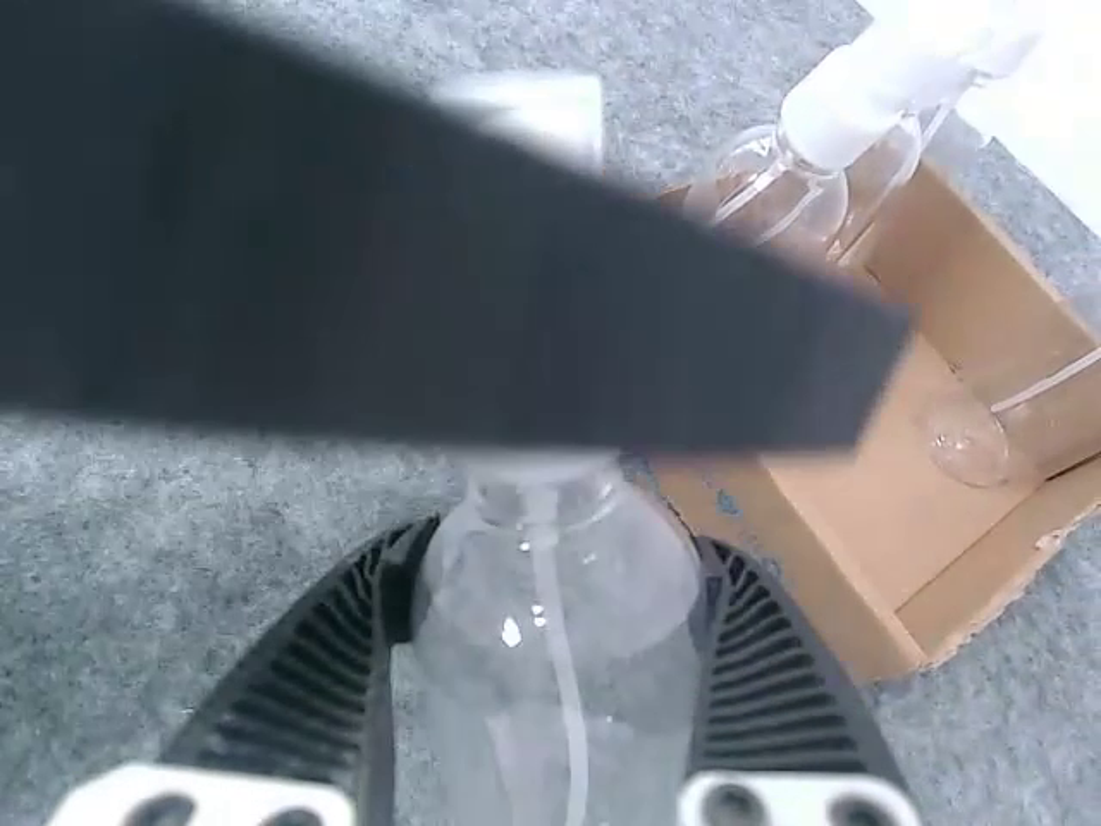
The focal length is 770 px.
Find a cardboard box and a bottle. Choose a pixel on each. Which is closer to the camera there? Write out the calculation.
Cardboard box: pixel (900, 558), depth ≈ 27.4 cm
Bottle: pixel (556, 603), depth ≈ 10.8 cm
Comparison: 10.8 < 27.4
Closer: bottle
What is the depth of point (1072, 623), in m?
0.284
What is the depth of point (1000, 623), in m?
0.277
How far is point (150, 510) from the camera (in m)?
0.218
